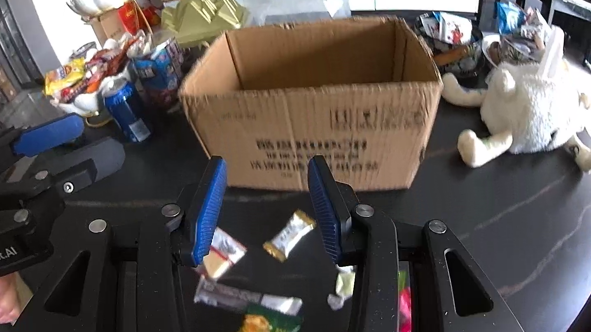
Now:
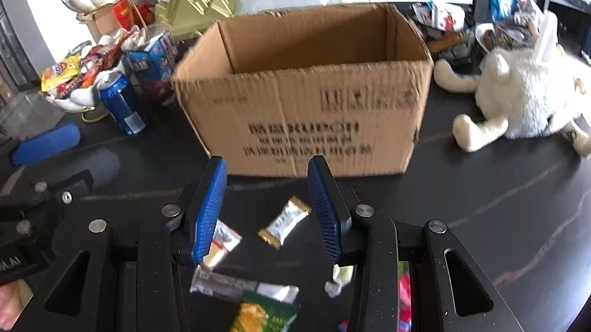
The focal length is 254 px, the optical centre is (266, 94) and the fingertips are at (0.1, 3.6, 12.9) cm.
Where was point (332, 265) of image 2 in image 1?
[335, 278]
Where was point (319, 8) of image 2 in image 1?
[328, 21]
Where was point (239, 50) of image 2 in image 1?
[247, 62]
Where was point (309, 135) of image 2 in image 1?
[317, 152]
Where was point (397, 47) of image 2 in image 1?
[405, 62]
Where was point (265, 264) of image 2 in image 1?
[270, 276]
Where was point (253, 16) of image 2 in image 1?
[261, 27]
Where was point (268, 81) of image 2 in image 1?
[278, 100]
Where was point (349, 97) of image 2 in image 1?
[359, 117]
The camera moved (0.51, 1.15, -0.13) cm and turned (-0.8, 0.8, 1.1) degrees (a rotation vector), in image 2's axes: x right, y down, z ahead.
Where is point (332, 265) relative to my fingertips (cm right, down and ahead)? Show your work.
Same point in image 1: (335, 278)
Lens distortion: too large to triangulate
Depth ≈ 20.1 cm
Right of the camera ≈ 6.4 cm
Down from the camera ≈ 16.8 cm
From the fingertips = (right, down, depth) - fingertips = (6.4, 16.8, 20.1) - (0.1, 3.6, 12.9) = (6.3, 13.2, 7.2) cm
Is that point where the fingertips would close? no
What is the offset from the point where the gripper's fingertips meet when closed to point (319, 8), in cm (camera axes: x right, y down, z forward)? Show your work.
Same point in image 1: (328, 21)
Lens distortion: small
Corrected for the turn = (328, 21) rotated by (0.8, -0.8, -1.1) degrees = (323, 16)
Disparity in y = 16 - 8 = 8 px, too small to triangulate
Depth ≈ 29.8 cm
Right of the camera ≈ 6.6 cm
Down from the camera ≈ -10.6 cm
From the fingertips = (right, down, depth) - fingertips = (6.6, -10.6, 29.8) - (0.1, 3.6, 12.9) = (6.5, -14.2, 16.9) cm
Is that point where the fingertips would close? no
